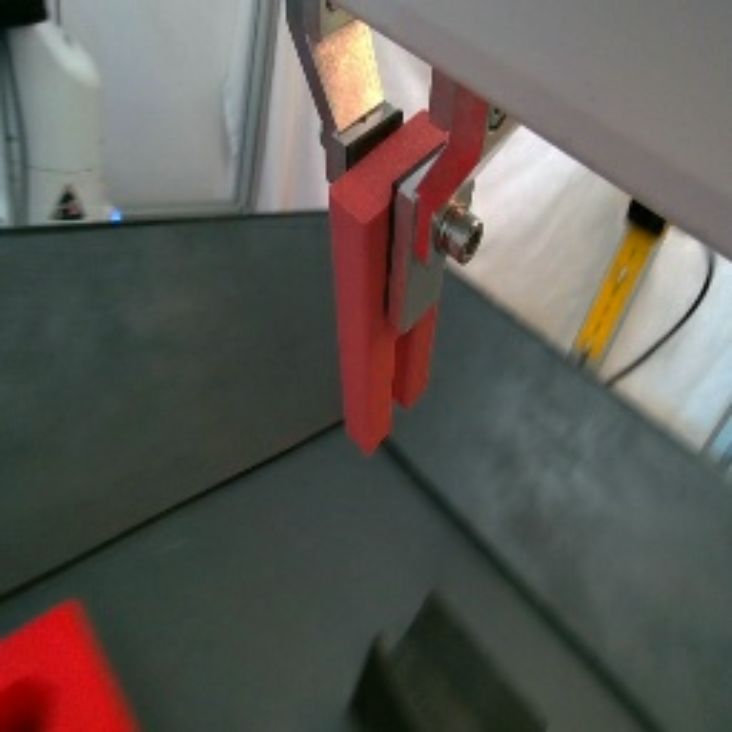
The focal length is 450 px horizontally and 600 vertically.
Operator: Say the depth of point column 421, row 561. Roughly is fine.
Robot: about 48cm
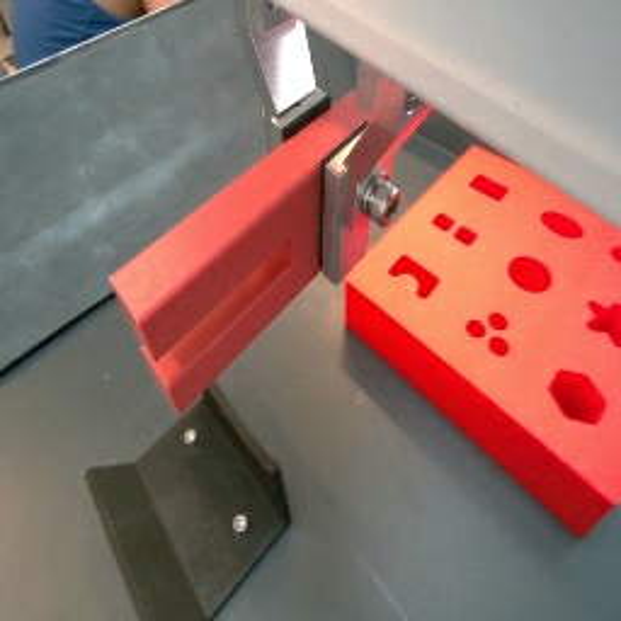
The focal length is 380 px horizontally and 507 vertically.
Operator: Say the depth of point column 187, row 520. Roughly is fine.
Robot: about 29cm
